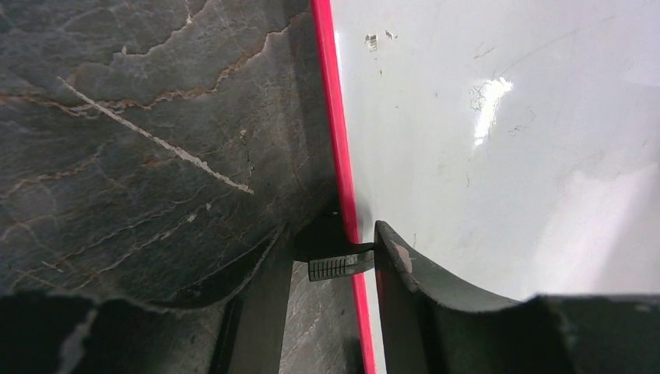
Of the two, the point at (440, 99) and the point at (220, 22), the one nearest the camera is the point at (220, 22).
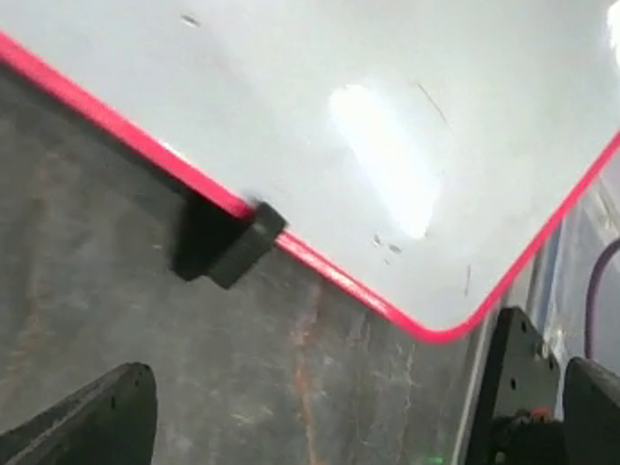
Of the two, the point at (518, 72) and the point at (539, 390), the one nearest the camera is the point at (518, 72).
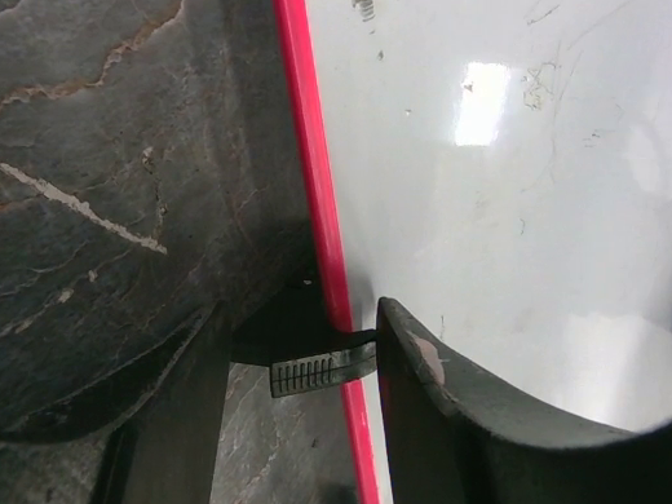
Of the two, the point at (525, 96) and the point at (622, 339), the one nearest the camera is the point at (525, 96).
